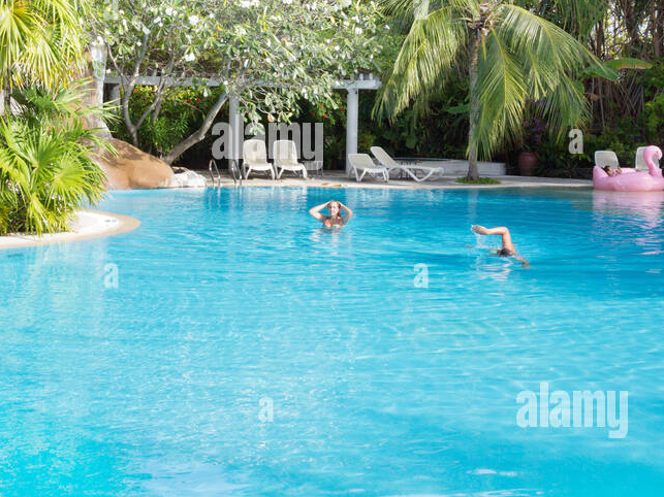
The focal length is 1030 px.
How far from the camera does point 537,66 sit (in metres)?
24.2

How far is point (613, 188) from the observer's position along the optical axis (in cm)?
2337

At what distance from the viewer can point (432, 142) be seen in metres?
29.7

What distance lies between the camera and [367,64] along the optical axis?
24314 millimetres

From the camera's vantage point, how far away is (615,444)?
6.22 metres

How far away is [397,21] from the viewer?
25638mm

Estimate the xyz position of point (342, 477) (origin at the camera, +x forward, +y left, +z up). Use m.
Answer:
(5.58, -0.05, -1.22)

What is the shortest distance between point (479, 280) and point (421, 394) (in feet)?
15.2

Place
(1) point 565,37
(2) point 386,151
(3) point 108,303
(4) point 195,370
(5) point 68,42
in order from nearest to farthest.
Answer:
(4) point 195,370 < (3) point 108,303 < (5) point 68,42 < (1) point 565,37 < (2) point 386,151

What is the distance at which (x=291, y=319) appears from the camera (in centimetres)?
934

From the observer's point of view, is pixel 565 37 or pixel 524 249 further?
pixel 565 37

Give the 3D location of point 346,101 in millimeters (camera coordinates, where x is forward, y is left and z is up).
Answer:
(28770, -399, 4130)

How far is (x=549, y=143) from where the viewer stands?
2776 cm

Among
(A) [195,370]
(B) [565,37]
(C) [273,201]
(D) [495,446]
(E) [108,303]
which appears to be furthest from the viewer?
(B) [565,37]

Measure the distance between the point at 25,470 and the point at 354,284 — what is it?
6049mm

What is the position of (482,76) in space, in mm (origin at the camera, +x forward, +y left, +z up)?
(24566, -3574, 4096)

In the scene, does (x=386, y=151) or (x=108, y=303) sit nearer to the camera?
(x=108, y=303)

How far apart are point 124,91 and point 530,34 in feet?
31.4

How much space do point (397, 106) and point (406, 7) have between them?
2.41 meters

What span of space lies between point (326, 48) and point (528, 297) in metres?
12.9

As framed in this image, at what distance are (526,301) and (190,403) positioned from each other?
4.72 m

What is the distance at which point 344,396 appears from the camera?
275 inches

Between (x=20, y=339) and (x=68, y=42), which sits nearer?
(x=20, y=339)
